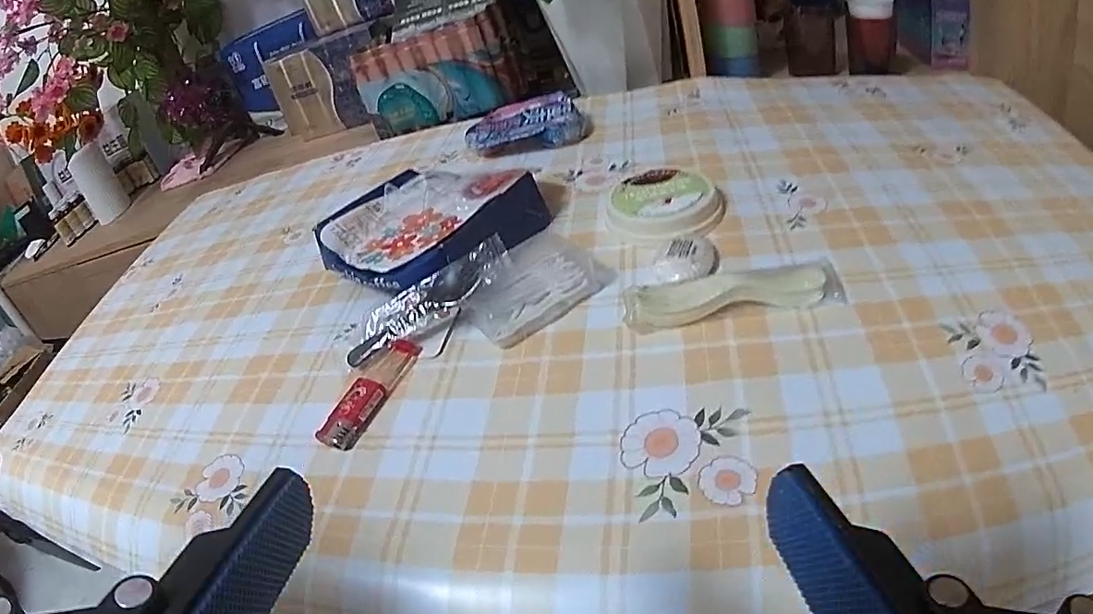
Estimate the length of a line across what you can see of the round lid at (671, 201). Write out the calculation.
True size: about 8.3 cm
Edge pixels: (607, 211), (721, 195)
Size in pixels = sqrt((721 - 607)^2 + (211 - 195)^2) = 115 px
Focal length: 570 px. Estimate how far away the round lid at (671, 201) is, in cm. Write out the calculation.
Depth = focal length * true size / size in pixels = 570 * 8.3 / 115 = 41.1 cm
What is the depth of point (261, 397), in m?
0.363
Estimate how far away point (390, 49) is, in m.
0.648
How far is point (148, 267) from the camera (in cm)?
63.1
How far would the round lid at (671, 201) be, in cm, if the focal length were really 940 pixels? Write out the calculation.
Depth = focal length * true size / size in pixels = 940 * 8.3 / 115 = 67.8 cm
